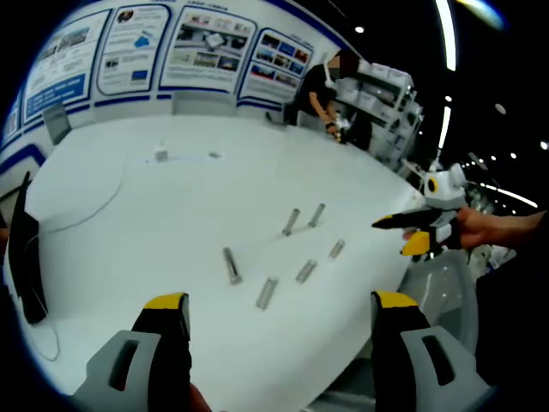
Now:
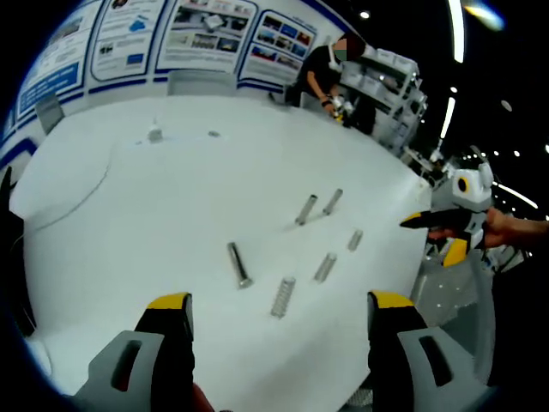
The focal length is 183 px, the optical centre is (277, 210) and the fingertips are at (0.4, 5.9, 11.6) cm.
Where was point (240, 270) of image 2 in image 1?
[233, 270]
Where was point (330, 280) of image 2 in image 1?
[311, 281]
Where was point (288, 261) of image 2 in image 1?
[275, 264]
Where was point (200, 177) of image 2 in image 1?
[201, 194]
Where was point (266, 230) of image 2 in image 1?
[256, 239]
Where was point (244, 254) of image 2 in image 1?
[236, 257]
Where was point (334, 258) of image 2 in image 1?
[314, 264]
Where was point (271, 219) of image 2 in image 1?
[261, 230]
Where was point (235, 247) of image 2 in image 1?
[229, 252]
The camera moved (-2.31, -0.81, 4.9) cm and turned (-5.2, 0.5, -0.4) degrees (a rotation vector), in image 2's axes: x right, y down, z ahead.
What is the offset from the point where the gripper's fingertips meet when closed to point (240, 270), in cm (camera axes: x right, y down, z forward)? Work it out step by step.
In image 1: (233, 270)
Lens distortion: small
With the camera's turn undone = (233, 270) rotated by (5.2, -0.5, 0.4) degrees = (232, 252)
Disparity in y = 252 - 270 = -18 px
Pixels from centre = 252 - 210 = 42 px
Depth = (focal length * move down - pixels from centre * move ahead) / disparity = (183 * (-0.81) - 42 * 4.9) / (-18) = (-148.23 - 205.8) / (-18) = -354.03 / (-18) = 19.7 cm
Right of the camera: about -4.2 cm
Down from the camera: about 6.9 cm
From the fingertips = (right, down, depth) - fingertips = (-4.2, 6.9, 19.7) - (0.4, 5.9, 11.6) = (-4.6, 1.0, 8.1) cm
Between the fingers? no
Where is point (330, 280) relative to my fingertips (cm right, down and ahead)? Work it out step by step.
In image 1: (311, 281)
Lens distortion: too large to triangulate
Depth by eye: about 23.6 cm
Right of the camera: about 7.5 cm
Down from the camera: about 9.9 cm
From the fingertips = (right, down, depth) - fingertips = (7.5, 9.9, 23.6) - (0.4, 5.9, 11.6) = (7.1, 4.0, 12.0) cm
Between the fingers? no
